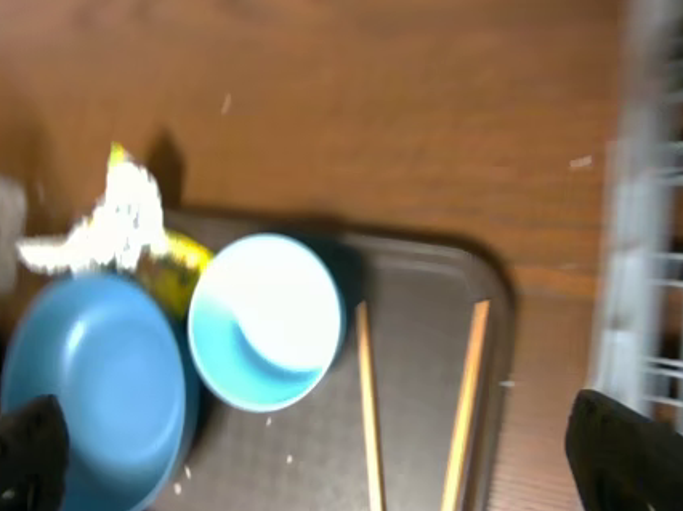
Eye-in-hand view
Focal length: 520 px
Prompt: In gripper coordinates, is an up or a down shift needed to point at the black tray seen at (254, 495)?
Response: Down

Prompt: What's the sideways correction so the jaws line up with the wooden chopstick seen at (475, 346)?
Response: Right 4.5 inches

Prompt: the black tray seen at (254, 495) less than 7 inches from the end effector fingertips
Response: No

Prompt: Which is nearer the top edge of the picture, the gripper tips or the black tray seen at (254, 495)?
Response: The gripper tips

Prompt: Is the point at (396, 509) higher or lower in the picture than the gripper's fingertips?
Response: Lower

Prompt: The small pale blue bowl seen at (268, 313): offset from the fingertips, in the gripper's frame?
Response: Left 1.2 inches / down 5.8 inches / forward 11.1 inches

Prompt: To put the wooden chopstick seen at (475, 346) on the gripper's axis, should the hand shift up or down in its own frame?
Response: Down

